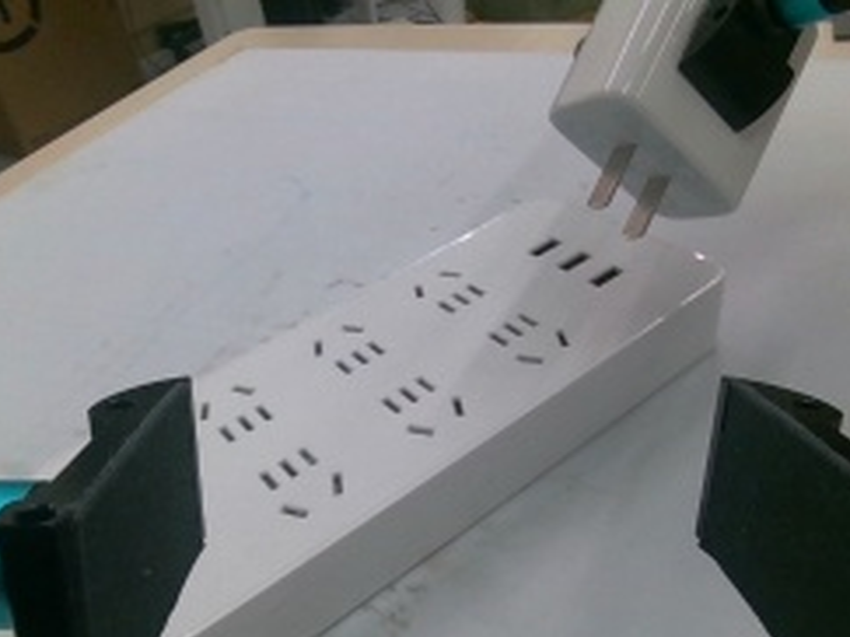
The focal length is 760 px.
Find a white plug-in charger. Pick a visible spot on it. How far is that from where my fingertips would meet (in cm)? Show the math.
Where the fingertips would meet: pixel (450, 470), depth ≈ 11.4 cm
White plug-in charger: pixel (634, 113), depth ≈ 15.9 cm
Ahead = object depth − fingertip depth = 15.9 − 11.4 = 4.5 cm
Right of the fingertips ≈ 4.3 cm
Down from the fingertips ≈ -7.2 cm
Straight-line distance = √(ahead² + right² + down²) = √(4.5² + 4.3² + (-7.2)²) = 9.5 cm
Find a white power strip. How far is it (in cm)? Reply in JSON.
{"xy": [404, 411], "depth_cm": 22.0}
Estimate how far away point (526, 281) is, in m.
0.257
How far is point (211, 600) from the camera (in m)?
0.181
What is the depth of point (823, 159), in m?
0.347
